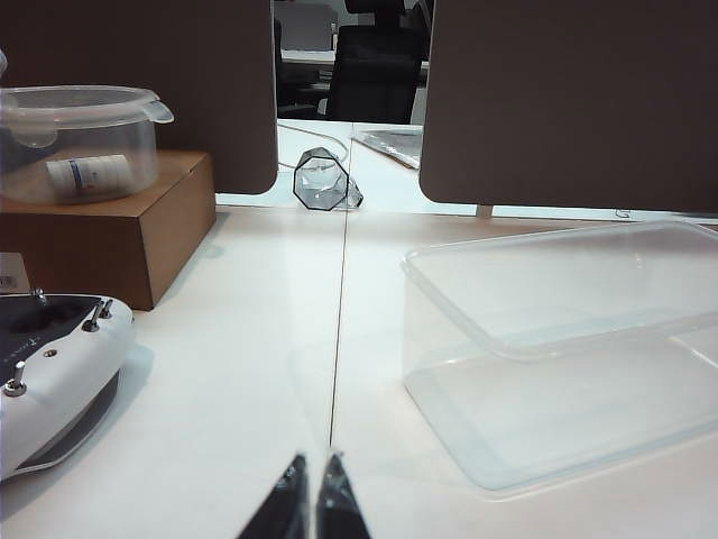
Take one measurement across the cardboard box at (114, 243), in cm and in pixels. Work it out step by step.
Real size ≈ 23.4 cm
Endpoints: (27, 273), (215, 210)
Size in pixels = √((215 − 27)² + (273 − 210)²) = 198 px
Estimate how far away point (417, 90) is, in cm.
246.4
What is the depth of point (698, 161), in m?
0.683
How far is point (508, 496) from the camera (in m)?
0.305
